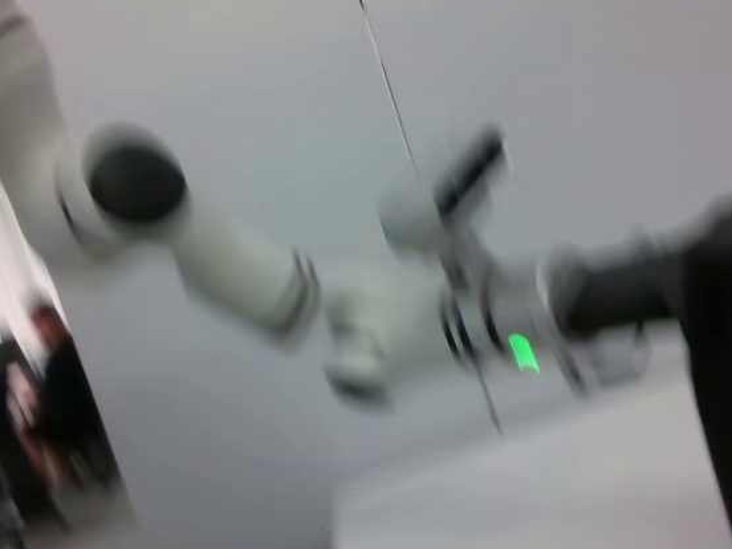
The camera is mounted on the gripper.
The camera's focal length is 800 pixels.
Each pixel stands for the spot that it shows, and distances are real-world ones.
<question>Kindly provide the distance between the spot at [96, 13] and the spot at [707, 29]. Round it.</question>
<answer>Roughly 61 centimeters.</answer>
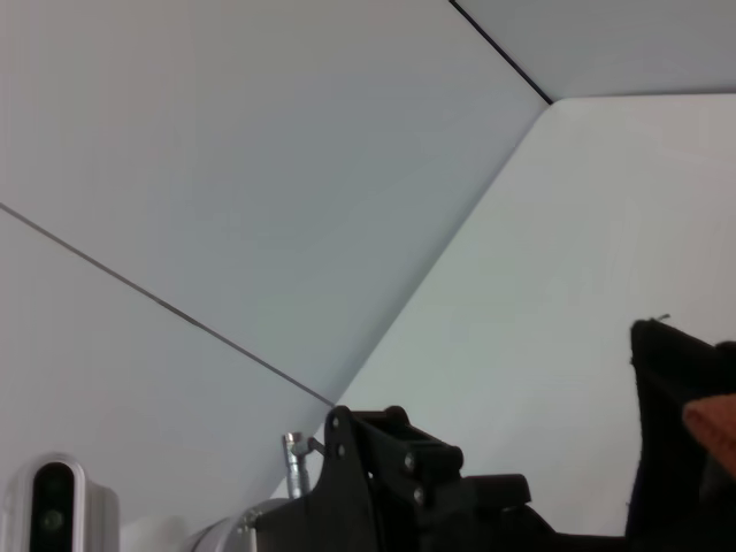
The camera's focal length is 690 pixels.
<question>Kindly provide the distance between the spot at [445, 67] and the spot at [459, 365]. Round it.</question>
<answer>Roughly 30 centimeters.</answer>
